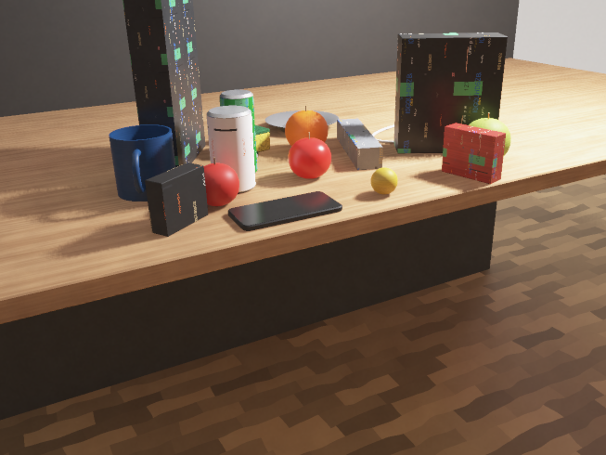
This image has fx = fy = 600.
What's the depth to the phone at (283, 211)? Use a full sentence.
The z-distance from the camera to the phone at (283, 211) is 82.4 centimetres.
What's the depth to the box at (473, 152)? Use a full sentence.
The z-distance from the camera to the box at (473, 152) is 93.1 centimetres.
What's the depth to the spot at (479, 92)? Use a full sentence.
The z-distance from the camera to the spot at (479, 92) is 103.3 centimetres.
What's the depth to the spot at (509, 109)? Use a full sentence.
The z-distance from the camera to the spot at (509, 109) is 137.7 centimetres.
